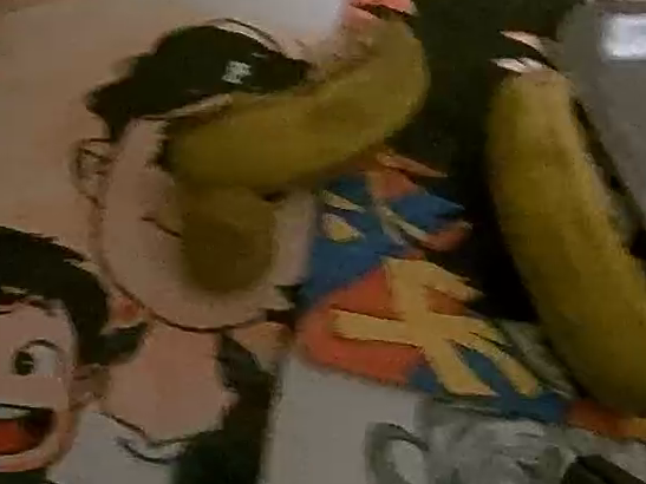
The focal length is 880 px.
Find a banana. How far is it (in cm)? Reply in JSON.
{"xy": [608, 326], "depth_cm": 24.3}
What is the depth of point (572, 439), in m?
0.25
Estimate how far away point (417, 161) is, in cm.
29.7
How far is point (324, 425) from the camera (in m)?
0.24
